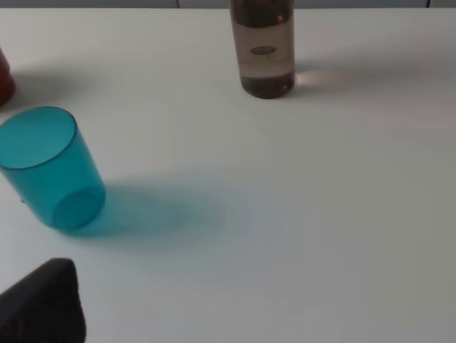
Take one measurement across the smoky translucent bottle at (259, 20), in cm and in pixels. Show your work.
Physical span: about 6.2 cm
Endpoints: (231, 21), (293, 20)
Apparent span = sqrt((293 - 231)^2 + (21 - 20)^2) = 62 px
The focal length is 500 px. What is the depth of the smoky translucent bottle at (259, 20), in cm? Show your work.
Distance from the camera = focal length * physical span / apparent span = 500 * 6.2 / 62 = 50.0 cm
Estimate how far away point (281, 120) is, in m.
0.531
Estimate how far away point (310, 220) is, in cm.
44.6
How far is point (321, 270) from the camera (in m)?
0.414
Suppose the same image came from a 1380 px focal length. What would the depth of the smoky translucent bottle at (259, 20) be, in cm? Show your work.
Distance from the camera = focal length * physical span / apparent span = 1380 * 6.2 / 62 = 138.0 cm
